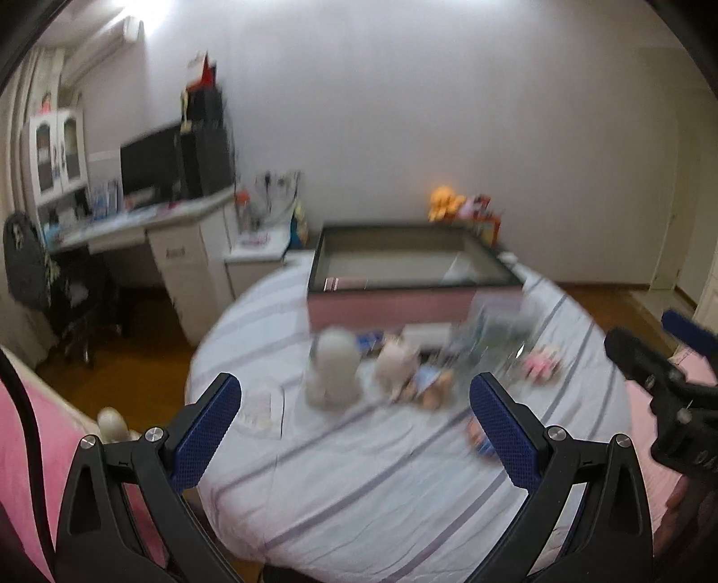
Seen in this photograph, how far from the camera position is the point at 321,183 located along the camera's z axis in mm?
1363

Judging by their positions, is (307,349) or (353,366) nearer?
(353,366)

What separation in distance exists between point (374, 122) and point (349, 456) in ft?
4.66

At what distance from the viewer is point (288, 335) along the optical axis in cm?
31.1

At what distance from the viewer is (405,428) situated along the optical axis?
205mm

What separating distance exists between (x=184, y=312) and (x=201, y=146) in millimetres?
791

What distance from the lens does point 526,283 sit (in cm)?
39.4

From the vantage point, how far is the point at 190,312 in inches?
46.25

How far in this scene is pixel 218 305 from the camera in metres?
1.15

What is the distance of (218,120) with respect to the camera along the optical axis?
3.424 ft

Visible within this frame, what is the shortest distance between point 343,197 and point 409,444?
1.37 metres

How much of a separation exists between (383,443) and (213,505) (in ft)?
0.47

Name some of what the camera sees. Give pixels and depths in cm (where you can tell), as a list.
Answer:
- striped sheet (359, 471): 17.2 cm
- pink storage box (386, 310): 31.2 cm
- office chair (54, 287)
- pink toy (541, 366): 22.5 cm
- white desk (148, 224): 92.5 cm
- light plush toy (397, 363): 23.4 cm

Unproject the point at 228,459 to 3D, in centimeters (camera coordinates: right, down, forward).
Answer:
(-9.9, 13.0, 17.6)

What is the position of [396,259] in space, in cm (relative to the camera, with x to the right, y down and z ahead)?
(7.7, -6.3, 47.5)

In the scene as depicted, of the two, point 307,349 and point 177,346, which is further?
point 177,346

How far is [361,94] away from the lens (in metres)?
1.11

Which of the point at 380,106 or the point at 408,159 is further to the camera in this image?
the point at 408,159
